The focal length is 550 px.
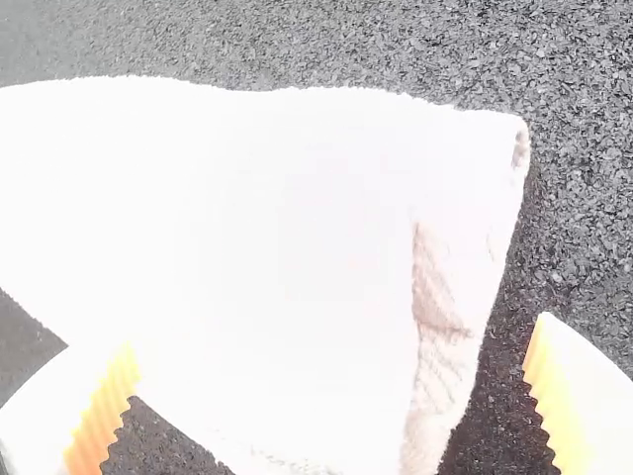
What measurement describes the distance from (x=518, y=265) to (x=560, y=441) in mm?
45

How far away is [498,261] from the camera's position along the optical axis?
0.109 meters

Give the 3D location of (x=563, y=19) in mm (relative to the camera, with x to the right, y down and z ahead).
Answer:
(61, -59, 115)

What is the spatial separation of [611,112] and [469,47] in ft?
0.137

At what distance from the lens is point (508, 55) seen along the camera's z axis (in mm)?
123

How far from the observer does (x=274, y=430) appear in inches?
5.12

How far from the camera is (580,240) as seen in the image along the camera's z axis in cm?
10.9

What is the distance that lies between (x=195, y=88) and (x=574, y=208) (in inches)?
5.01

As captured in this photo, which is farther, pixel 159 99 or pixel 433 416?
pixel 159 99

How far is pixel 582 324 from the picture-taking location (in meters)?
0.106

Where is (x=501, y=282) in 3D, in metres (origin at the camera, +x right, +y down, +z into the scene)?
(0.040, 0.008, 0.117)

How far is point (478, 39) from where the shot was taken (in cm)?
12.7

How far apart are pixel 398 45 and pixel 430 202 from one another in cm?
5.2

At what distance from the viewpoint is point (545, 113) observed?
0.382 feet

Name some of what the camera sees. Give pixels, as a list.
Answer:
- towel (277,227)

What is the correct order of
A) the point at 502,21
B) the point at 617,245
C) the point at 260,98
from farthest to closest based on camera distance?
the point at 260,98, the point at 502,21, the point at 617,245

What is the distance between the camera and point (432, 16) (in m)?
0.135

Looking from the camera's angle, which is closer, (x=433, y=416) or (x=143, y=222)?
(x=433, y=416)
